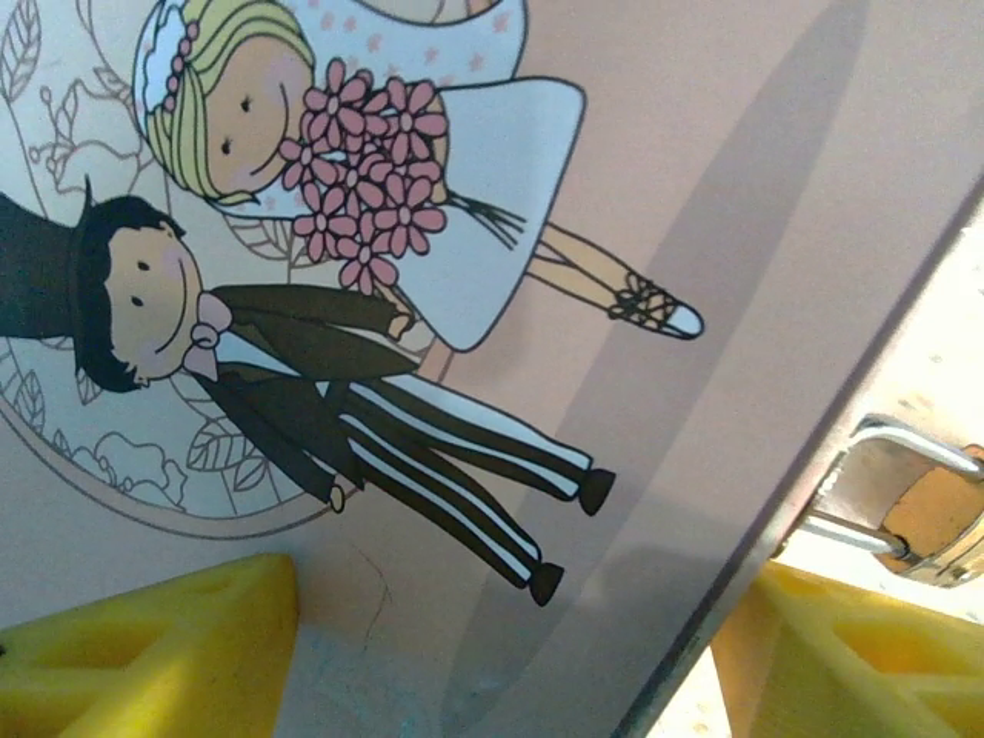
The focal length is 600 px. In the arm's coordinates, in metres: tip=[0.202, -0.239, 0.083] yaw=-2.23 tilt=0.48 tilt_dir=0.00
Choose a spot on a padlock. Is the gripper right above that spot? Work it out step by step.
Padlock: at (923, 514)
Spot straight below the gripper: (500, 588)
Error right in the picture ~ 0.076 m
Error up in the picture ~ -0.002 m
Picture right, in the arm's axes = (cos(yaw), sin(yaw)) = (cos(-2.23), sin(-2.23)) = (-0.612, -0.790)
Picture up, in the arm's axes = (-sin(yaw), cos(yaw)) = (0.790, -0.612)
Move = error right * picture right + error up * picture up = 0.076 * (-0.612, -0.790) + (-0.002) * (0.790, -0.612) = (-0.048, -0.059) m
Target = tip + move = (0.202, -0.239) + (-0.048, -0.059) = (0.154, -0.298) m
Length of the move = sqrt((-0.048)**2 + (-0.059)**2) = 0.076 m
Lined up (within 0.02 m)? 0.076 >= 0.02, so no
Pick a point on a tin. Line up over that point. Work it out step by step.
Tin: at (740, 231)
Spot straight below the gripper: (500, 588)
Error right in the picture ~ 0.032 m
Error up in the picture ~ 0.052 m
Picture right, in the arm's axes = (cos(yaw), sin(yaw)) = (cos(-2.23), sin(-2.23)) = (-0.612, -0.790)
Picture up, in the arm's axes = (-sin(yaw), cos(yaw)) = (0.790, -0.612)
Move = error right * picture right + error up * picture up = 0.032 * (-0.612, -0.790) + 0.052 * (0.790, -0.612) = (0.021, -0.057) m
Target = tip + move = (0.202, -0.239) + (0.021, -0.057) = (0.223, -0.296) m
Length of the move = sqrt(0.021**2 + (-0.057)**2) = 0.061 m
Lined up before moving (within 0.02 m)? 0.061 >= 0.02, so no
